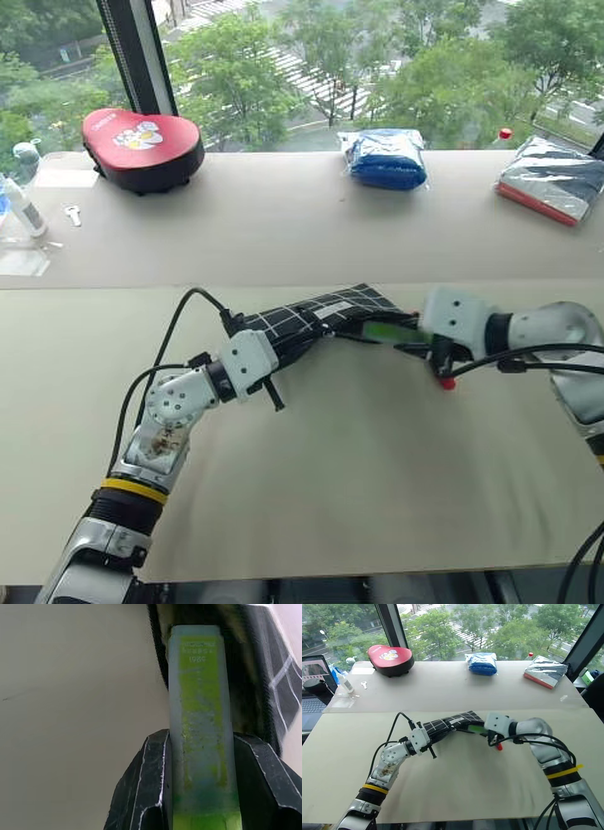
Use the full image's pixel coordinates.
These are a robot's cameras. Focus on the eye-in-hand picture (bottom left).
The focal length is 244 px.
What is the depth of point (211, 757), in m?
0.085
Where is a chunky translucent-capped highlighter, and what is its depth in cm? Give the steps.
Pixel: (200, 731)
Edges: (171, 743), (233, 741)
Size in pixels = sqrt((233 - 171)^2 + (743 - 741)^2) = 62 px
Actual size ≈ 2.2 cm
Distance = focal length * actual size / size in pixels = 244 * 2.2 / 62 = 8.7 cm
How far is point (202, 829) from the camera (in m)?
0.080
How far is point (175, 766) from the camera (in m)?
0.085
